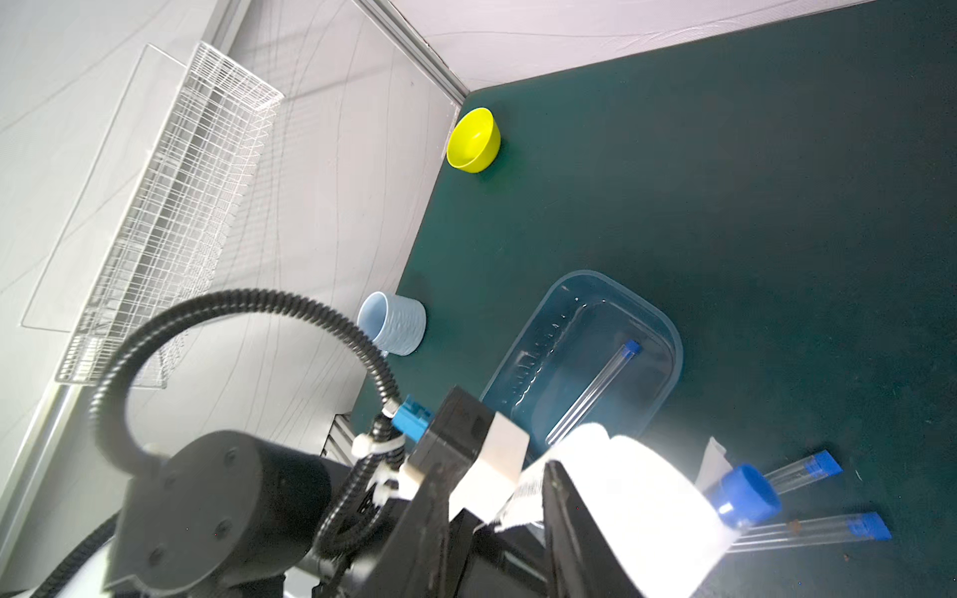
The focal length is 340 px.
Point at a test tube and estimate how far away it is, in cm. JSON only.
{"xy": [629, 350], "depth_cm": 38.5}
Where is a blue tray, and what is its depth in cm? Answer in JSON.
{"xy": [589, 314], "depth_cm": 43.3}
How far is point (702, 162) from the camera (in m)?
0.41
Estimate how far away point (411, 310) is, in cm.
60.4
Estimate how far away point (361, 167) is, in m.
0.65
